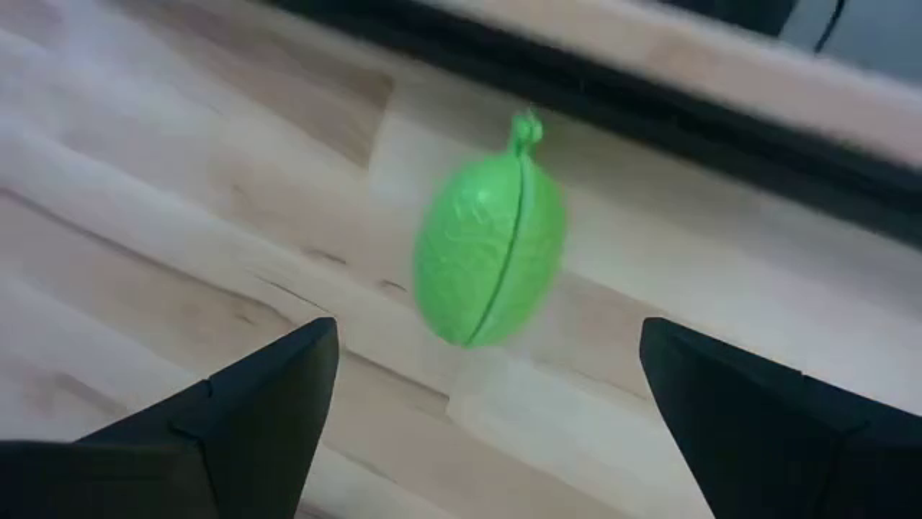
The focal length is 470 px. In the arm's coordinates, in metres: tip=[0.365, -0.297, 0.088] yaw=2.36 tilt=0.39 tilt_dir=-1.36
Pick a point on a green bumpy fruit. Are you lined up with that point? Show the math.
Green bumpy fruit: pixel (491, 235)
Spot straight below the gripper: (538, 294)
Offset right in the picture ~ -0.013 m
Offset up in the picture ~ 0.020 m
Picture right, in the arm's axes = (cos(yaw), sin(yaw)) = (cos(2.36), sin(2.36)) = (-0.710, 0.704)
Picture up, in the arm's axes = (-sin(yaw), cos(yaw)) = (-0.704, -0.710)
Move = offset right * picture right + offset up * picture up = -0.013 * (-0.710, 0.704) + 0.020 * (-0.704, -0.710) = (-0.005, -0.023) m
Goal = tip + move = (0.365, -0.297) + (-0.005, -0.023) = (0.360, -0.320) m
Length of the move = sqrt((-0.005)**2 + (-0.023)**2) = 0.024 m
Lined up (within 0.02 m)? 0.024 >= 0.02, so no
